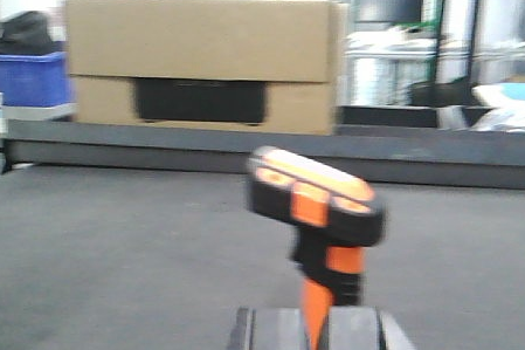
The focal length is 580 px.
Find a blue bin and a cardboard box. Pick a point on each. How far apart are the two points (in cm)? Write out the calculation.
Blue bin: pixel (28, 80), depth: about 178.8 cm
Cardboard box: pixel (264, 56), depth: about 100.8 cm
Difference across the image: about 79.9 cm
Depth difference = 178.8 - 100.8 = 78.0 cm
Straight-line distance = sqrt(difference across the image^2 + depth difference^2) = sqrt(79.9^2 + 78.0^2) = 111.7 cm
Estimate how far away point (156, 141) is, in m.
1.048
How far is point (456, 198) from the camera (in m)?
0.916
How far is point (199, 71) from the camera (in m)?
1.026
